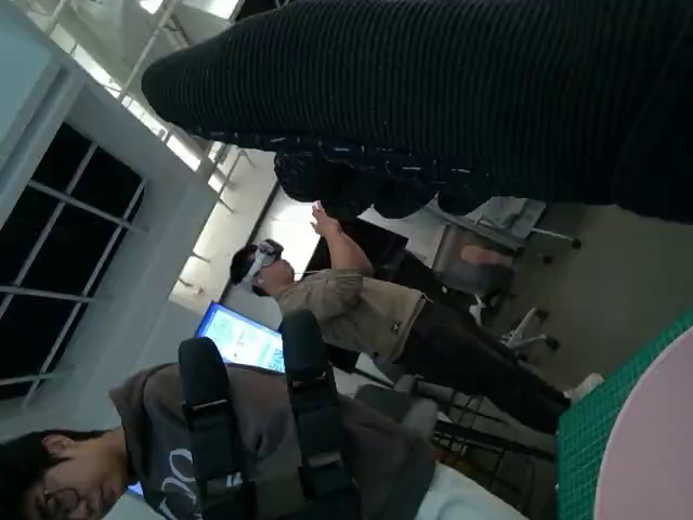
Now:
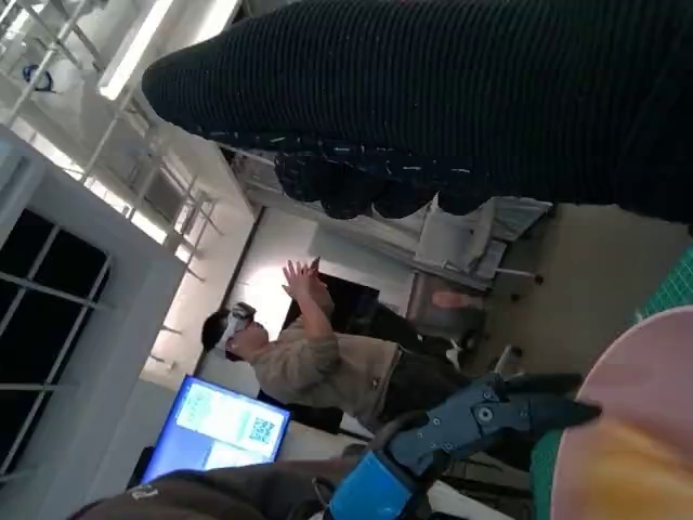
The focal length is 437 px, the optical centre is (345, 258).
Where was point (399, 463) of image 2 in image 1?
moved
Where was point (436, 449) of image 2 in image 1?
moved
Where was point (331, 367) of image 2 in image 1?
[354, 310]
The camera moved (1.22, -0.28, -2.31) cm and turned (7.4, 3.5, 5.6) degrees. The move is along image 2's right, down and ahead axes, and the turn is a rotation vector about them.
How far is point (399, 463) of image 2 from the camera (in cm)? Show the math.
Match in image 1: it moved, so can't triangulate
Depth by eye ≈ 27.5 cm
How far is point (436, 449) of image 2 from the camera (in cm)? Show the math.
Match in image 1: it moved, so can't triangulate
Depth by eye ≈ 26.9 cm
